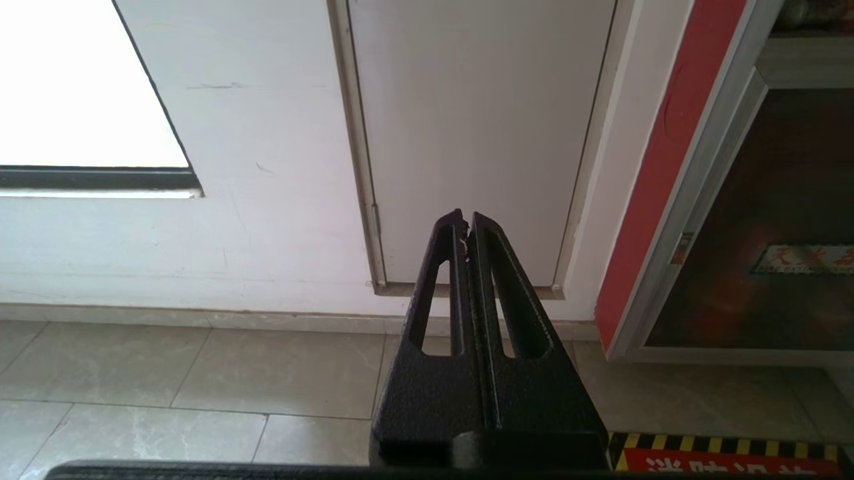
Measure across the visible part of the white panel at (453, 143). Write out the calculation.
True span ≈ 49.6 cm
Endpoints: (367, 143), (584, 143)
Span in the image = 584 − 367 = 217 px
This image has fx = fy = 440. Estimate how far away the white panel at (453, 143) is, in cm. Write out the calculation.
Depth = focal length × true span ÷ span in the image = 440 × 49.6 ÷ 217 = 100.6 cm
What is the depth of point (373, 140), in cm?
102.0
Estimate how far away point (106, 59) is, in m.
0.989
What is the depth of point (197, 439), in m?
1.210
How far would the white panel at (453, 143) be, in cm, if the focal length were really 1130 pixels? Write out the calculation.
Depth = focal length × true span ÷ span in the image = 1130 × 49.6 ÷ 217 = 258.3 cm
